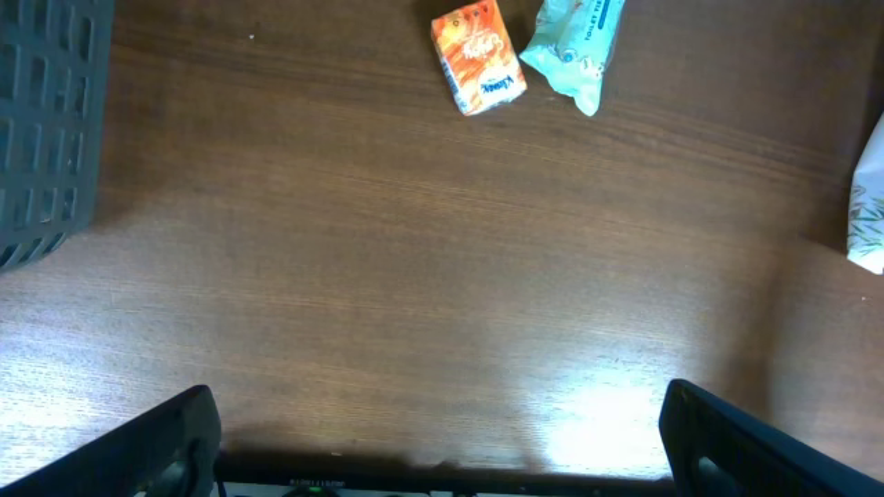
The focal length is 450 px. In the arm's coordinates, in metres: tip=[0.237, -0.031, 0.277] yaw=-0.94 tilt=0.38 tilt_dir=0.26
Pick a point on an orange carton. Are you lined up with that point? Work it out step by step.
Orange carton: pixel (471, 39)
Going straight down, the gripper lands at: (391, 254)
Gap right in the image ≈ 0.059 m
Gap up in the image ≈ 0.169 m
Image right, in the arm's axes = (cos(yaw), sin(yaw)) = (cos(-0.94), sin(-0.94)) = (0.590, -0.808)
Image up, in the arm's axes = (-sin(yaw), cos(yaw)) = (0.808, 0.590)
Move = gap right × image right + gap up × image up = 0.059 × (0.590, -0.808) + 0.169 × (0.808, 0.590) = (0.171, 0.052) m
Target = tip + move = (0.237, -0.031) + (0.171, 0.052) = (0.408, 0.021) m
Distance to move = √(0.171² + 0.052²) = 0.179 m
Lined up (within 0.02 m)? 0.179 ≥ 0.02, so no
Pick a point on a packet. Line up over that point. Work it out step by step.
Packet: pixel (569, 50)
Going straight down, the gripper lands at: (391, 254)
Gap right in the image ≈ 0.132 m
Gap up in the image ≈ 0.160 m
Image right, in the arm's axes = (cos(yaw), sin(yaw)) = (cos(-0.94), sin(-0.94)) = (0.590, -0.808)
Image up, in the arm's axes = (-sin(yaw), cos(yaw)) = (0.808, 0.590)
Move = gap right × image right + gap up × image up = 0.132 × (0.590, -0.808) + 0.160 × (0.808, 0.590) = (0.207, -0.012) m
Target = tip + move = (0.237, -0.031) + (0.207, -0.012) = (0.444, -0.043) m
Distance to move = √(0.207² + (-0.012)²) = 0.207 m
Lined up before moving (within 0.02 m)? 0.207 ≥ 0.02, so no
